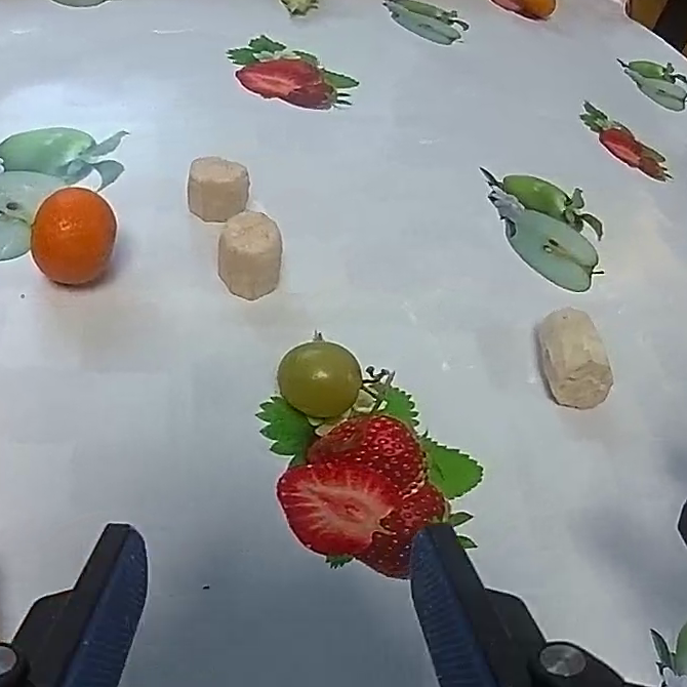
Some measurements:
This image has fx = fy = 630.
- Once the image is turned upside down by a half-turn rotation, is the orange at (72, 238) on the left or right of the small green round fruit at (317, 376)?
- Right.
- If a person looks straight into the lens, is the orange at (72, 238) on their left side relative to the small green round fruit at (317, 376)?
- No.
